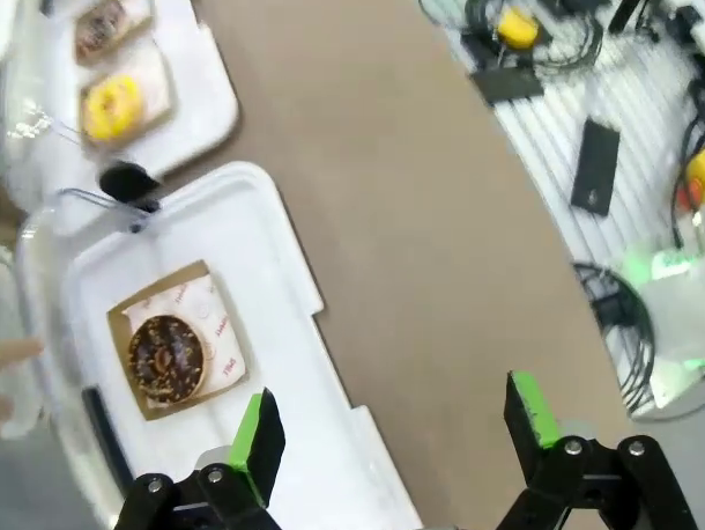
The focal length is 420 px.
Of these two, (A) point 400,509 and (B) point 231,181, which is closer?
(A) point 400,509

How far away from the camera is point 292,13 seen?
47.3cm

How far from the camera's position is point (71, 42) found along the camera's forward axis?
500 millimetres

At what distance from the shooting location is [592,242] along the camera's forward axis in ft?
1.71

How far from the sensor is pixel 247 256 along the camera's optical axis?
424 mm

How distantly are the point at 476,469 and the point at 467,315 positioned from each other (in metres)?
0.16

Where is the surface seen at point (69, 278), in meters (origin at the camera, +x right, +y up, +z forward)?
(-0.353, -0.015, 0.440)

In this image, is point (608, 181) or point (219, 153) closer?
point (219, 153)

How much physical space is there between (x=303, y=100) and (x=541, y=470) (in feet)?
1.47

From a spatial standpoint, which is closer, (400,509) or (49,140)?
(400,509)

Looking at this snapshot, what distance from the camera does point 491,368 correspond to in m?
0.39

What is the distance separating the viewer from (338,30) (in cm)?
46.0

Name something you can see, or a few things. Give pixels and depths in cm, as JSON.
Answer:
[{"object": "chocolate donut", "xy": [165, 358], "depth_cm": 39.8}]

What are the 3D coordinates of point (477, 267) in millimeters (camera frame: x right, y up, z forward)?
(123, -3, 400)

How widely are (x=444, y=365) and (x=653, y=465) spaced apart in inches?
12.74

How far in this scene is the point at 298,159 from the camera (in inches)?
17.30

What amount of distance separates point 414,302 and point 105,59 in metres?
0.55

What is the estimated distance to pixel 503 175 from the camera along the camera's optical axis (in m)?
0.41
